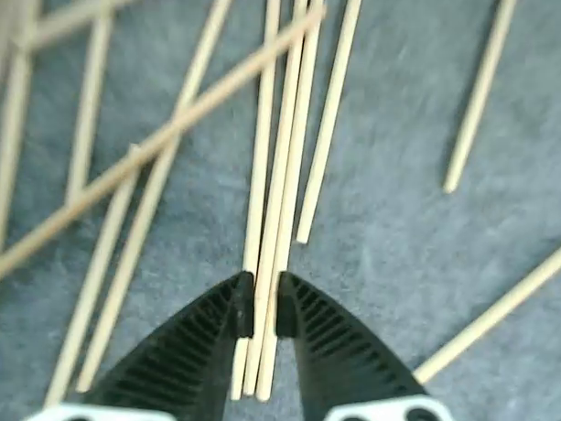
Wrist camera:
please estimate depth for point (31, 302)
[cm] No need to be exact.
17 centimetres

Estimate the distance between the camera and point (520, 321). [cm] No need to be exact.
17 centimetres

Estimate depth: point (500, 138). [cm] No need to be exact.
19 centimetres

Where along the depth axis is point (333, 192), counting from the camera, in cm? No need to be exact.
18 centimetres

How far is point (268, 113) to point (500, 138), in cm? No need to be exact.
11 centimetres

Camera-to-point (62, 250) range, in cm? No need to be exact.
17 centimetres

Estimate how far from the lens point (268, 113) is. [cm] No need to be exact.
18 centimetres

